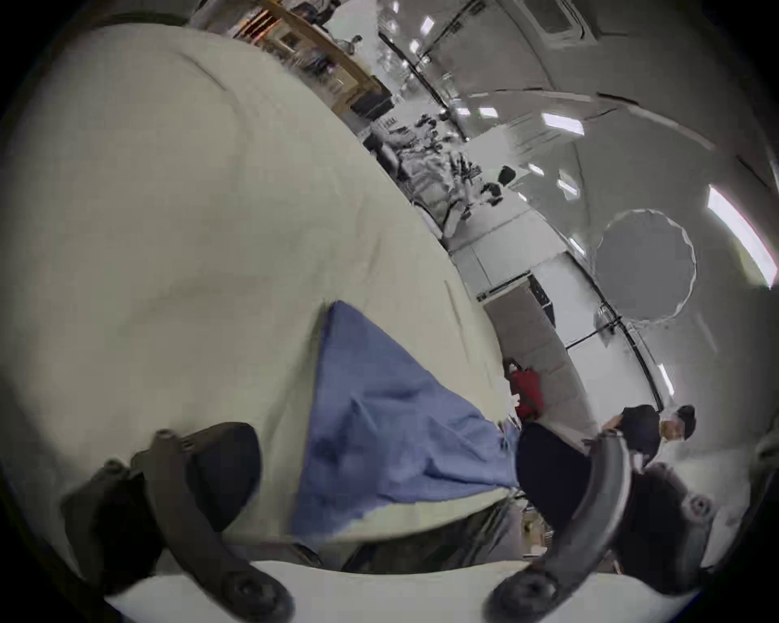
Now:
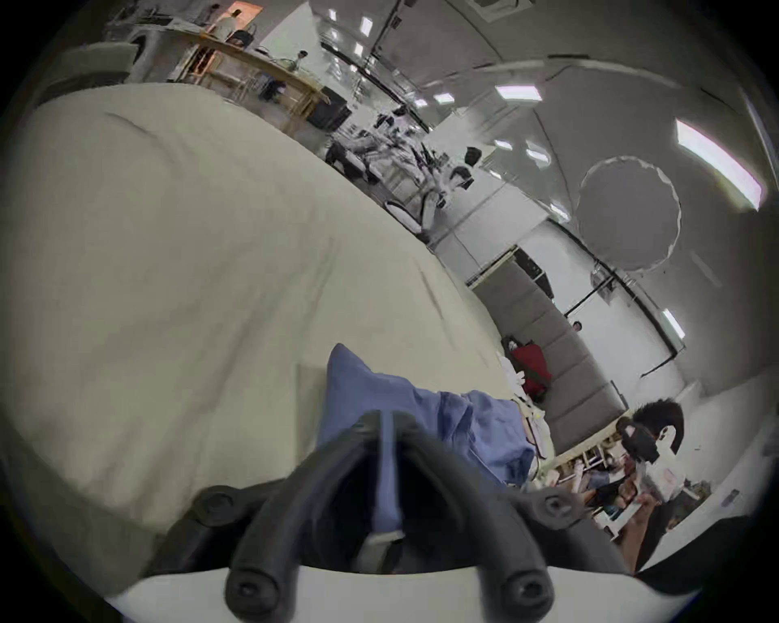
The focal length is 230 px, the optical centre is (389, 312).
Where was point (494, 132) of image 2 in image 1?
[530, 156]
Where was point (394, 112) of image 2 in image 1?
[439, 116]
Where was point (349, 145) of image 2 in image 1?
[387, 138]
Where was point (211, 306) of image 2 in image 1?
[278, 275]
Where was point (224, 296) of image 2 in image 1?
[290, 268]
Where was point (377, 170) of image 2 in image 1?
[409, 169]
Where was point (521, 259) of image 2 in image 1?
[532, 285]
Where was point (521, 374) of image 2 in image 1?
[517, 396]
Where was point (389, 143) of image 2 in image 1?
[426, 145]
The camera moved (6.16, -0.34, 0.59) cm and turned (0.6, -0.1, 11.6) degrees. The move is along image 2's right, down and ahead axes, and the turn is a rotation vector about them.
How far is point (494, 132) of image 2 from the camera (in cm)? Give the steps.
Match in image 1: (530, 156)
Lens distortion: too large to triangulate
Depth ≈ 447.4 cm
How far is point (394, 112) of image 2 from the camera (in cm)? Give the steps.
Match in image 1: (439, 116)
Lens distortion: too large to triangulate
Depth ≈ 277.1 cm
